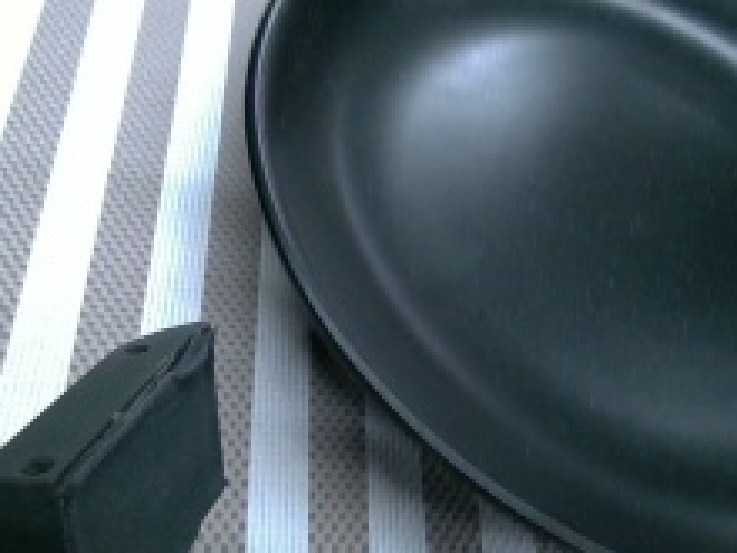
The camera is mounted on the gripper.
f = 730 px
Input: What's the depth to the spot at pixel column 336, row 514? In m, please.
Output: 0.136 m
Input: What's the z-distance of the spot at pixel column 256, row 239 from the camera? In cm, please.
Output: 16.6 cm
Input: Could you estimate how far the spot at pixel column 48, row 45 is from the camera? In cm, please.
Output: 18.5 cm
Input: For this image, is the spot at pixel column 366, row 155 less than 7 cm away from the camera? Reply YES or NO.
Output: NO
